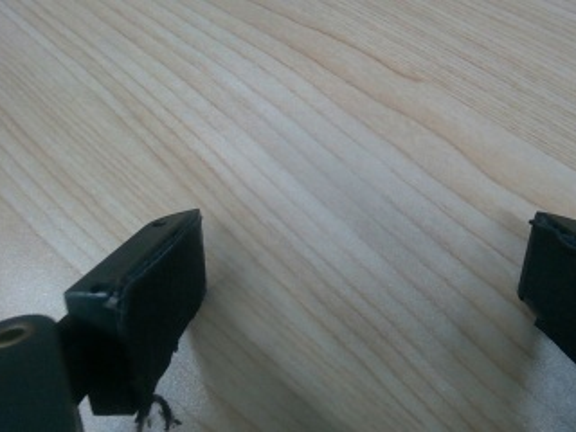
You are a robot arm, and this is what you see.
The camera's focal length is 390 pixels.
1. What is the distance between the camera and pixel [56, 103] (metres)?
Close to 0.14 metres.
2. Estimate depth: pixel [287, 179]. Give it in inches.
Around 5 inches.
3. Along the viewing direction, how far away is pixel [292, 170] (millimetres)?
Estimated at 119 millimetres.
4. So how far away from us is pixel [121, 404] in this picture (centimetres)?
About 7 centimetres.
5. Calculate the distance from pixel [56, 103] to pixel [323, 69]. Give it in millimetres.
I'd say 91 millimetres.
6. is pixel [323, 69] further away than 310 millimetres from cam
No.
